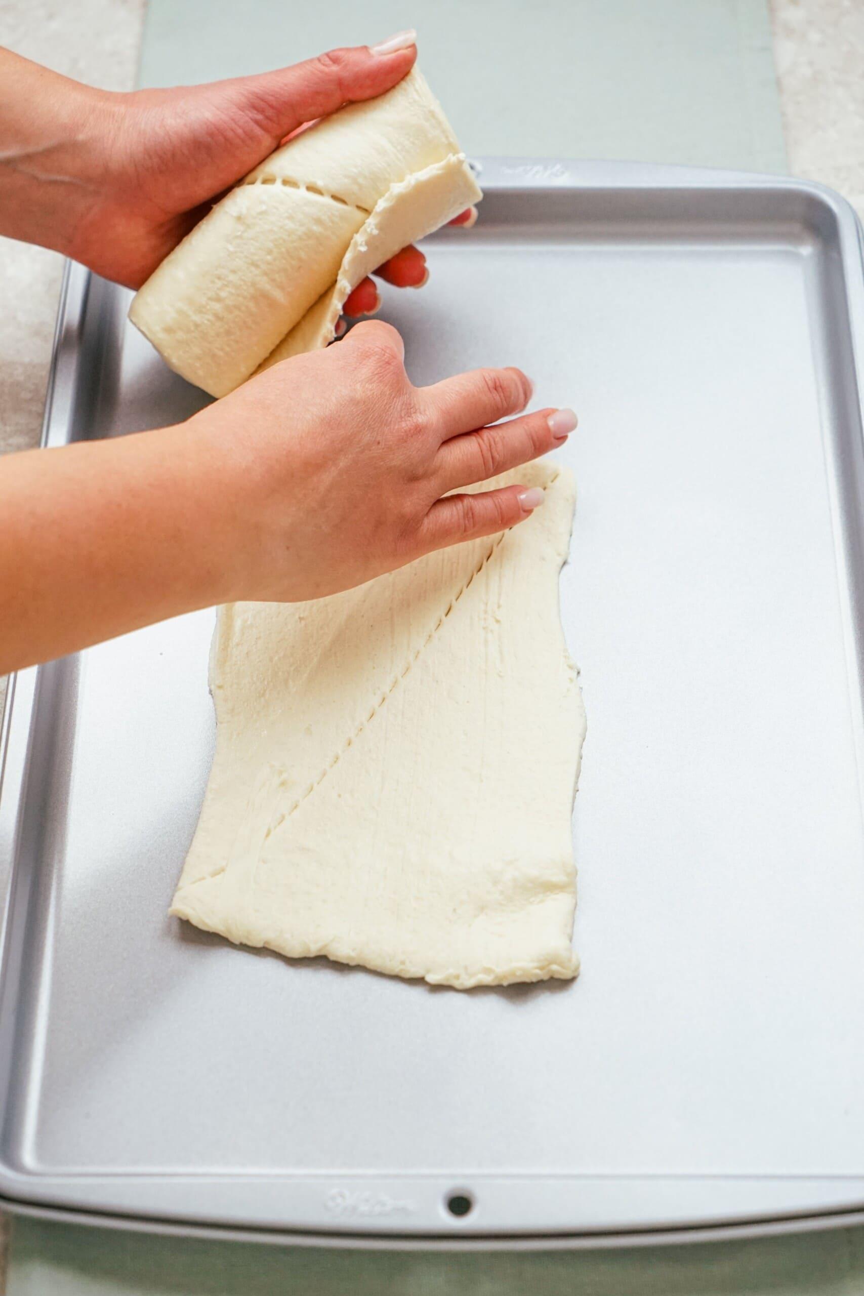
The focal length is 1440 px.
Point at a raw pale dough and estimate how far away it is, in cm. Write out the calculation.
Location: (401, 766)
Edge pixels: (319, 953), (536, 463)
Apparent size = √((536 − 319)² + (953 − 463)²) = 536 px
Actual size ≈ 22.0 cm
Distance from the camera = focal length × actual size ÷ apparent size = 1440 × 22.0 ÷ 536 = 59.1 cm
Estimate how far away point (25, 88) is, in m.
0.630
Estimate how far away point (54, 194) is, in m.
0.639
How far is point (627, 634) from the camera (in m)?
0.632
